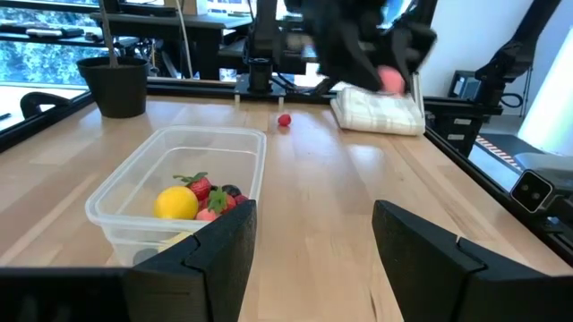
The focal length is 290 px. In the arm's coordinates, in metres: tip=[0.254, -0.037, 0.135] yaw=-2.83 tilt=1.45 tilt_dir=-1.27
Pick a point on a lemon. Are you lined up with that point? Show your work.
Lemon: pixel (175, 201)
Where the gripper would land if lowered vertically: below the image
Gap right in the image ~ -0.111 m
Gap up in the image ~ 0.141 m
Image right, in the arm's axes = (cos(yaw), sin(yaw)) = (cos(-2.83), sin(-2.83)) = (-0.952, -0.307)
Image up, in the arm's axes = (-sin(yaw), cos(yaw)) = (0.307, -0.952)
Move = gap right * image right + gap up * image up = -0.111 * (-0.952, -0.307) + 0.141 * (0.307, -0.952) = (0.149, -0.100) m
Goal = tip + move = (0.254, -0.037) + (0.149, -0.100) = (0.403, -0.137) m
Length of the move = sqrt(0.149**2 + (-0.100)**2) = 0.179 m
Lined up (within 0.02 m)? 0.179 >= 0.02, so no
